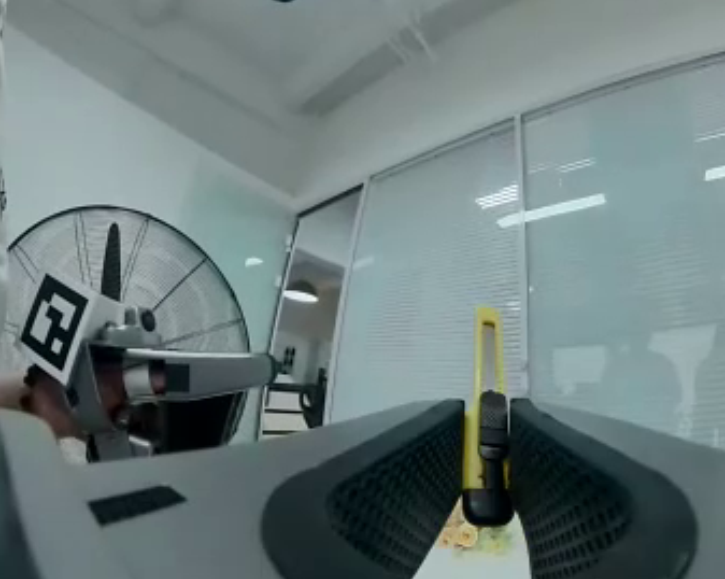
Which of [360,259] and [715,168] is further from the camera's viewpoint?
[360,259]

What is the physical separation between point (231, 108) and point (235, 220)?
38.26 inches

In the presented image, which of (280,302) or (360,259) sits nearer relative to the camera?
(360,259)

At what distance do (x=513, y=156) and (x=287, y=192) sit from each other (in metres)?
2.101

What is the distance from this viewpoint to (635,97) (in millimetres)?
865

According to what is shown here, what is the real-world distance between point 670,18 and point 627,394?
176.4 centimetres

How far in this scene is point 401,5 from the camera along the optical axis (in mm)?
1818

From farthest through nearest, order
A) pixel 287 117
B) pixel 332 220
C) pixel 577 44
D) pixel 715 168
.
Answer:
pixel 287 117 > pixel 332 220 > pixel 577 44 > pixel 715 168

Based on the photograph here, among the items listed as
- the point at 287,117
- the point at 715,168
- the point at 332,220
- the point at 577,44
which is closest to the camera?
the point at 715,168

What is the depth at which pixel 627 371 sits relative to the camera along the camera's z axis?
76.4 centimetres

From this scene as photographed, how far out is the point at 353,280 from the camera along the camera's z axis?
6.474ft

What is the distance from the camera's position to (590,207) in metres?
0.964

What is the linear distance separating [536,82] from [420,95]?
943 mm

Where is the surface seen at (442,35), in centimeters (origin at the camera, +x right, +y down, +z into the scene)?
(48.0, -199.2, 206.5)

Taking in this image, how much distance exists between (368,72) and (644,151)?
2.511 meters

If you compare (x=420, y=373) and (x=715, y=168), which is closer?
(x=715, y=168)

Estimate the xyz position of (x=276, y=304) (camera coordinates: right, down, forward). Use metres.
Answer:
(-0.672, 0.121, 2.698)

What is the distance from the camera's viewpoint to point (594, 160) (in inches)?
38.59

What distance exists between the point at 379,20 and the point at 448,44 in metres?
0.553

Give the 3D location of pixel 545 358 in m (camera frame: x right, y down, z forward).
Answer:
(0.608, 0.260, 0.998)

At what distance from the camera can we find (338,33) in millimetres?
2232

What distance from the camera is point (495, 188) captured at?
1.350 metres

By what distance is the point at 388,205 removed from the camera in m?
1.928
